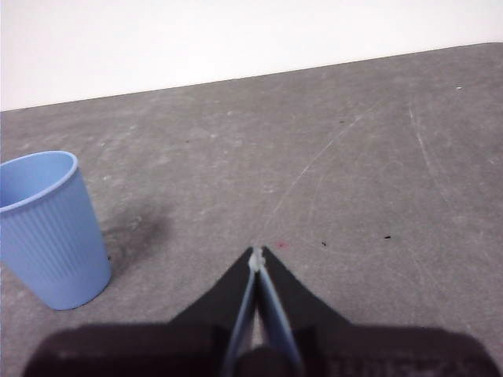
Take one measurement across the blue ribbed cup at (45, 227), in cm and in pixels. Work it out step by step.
Actual span ~ 12.3 cm
Opposite edges: (22, 157), (71, 307)
Apparent span = sqrt((71 - 22)**2 + (307 - 157)**2) = 158 px
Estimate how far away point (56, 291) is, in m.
0.265
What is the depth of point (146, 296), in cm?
28.1
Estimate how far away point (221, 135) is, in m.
0.509
